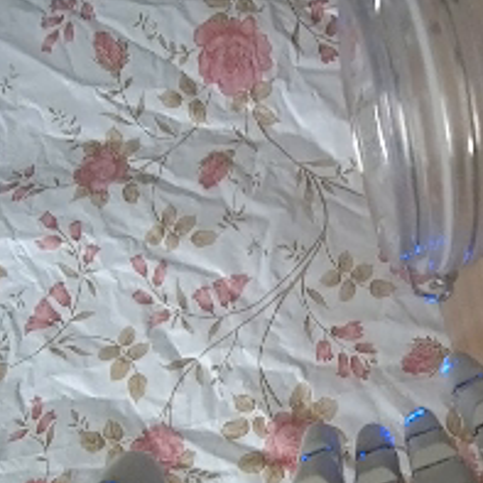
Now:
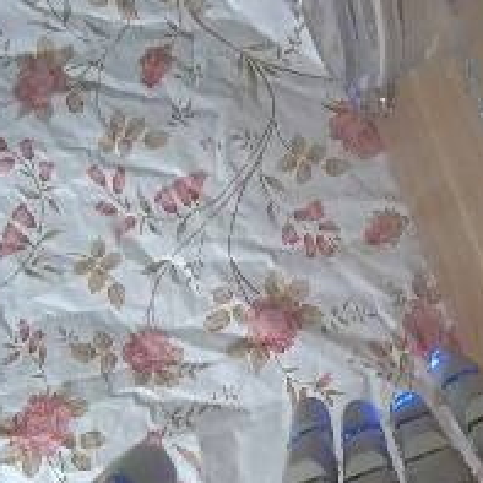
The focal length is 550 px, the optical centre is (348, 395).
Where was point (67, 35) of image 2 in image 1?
[136, 129]
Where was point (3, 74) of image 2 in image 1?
[68, 157]
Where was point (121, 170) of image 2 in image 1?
[164, 263]
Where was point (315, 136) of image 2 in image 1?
[363, 255]
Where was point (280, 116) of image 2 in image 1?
[331, 232]
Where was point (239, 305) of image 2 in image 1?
[260, 416]
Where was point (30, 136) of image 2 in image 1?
[81, 218]
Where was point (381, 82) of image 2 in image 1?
[443, 268]
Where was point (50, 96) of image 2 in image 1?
[108, 184]
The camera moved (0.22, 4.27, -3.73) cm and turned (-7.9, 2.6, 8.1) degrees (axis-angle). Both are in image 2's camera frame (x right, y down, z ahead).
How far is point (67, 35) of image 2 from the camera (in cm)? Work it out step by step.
Same point in image 1: (136, 129)
Lens distortion: small, but non-square pixels can throw off triangulation
Depth by eye: about 56.1 cm
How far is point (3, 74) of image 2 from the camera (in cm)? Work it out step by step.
Same point in image 1: (68, 157)
Lens distortion: small, but non-square pixels can throw off triangulation
Depth by eye: about 55.8 cm
